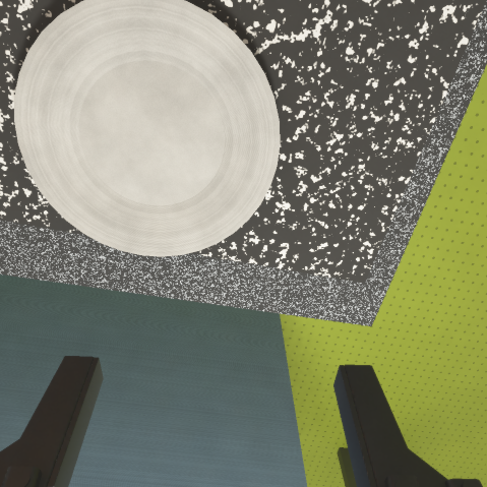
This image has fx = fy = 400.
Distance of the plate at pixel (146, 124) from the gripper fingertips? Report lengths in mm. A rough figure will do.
291 mm
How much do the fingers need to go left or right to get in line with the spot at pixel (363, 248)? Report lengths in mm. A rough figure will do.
right by 140 mm
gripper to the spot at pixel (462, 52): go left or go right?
right
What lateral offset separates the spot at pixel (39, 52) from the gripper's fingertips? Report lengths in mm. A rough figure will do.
left by 150 mm
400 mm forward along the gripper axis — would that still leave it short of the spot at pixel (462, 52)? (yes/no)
no
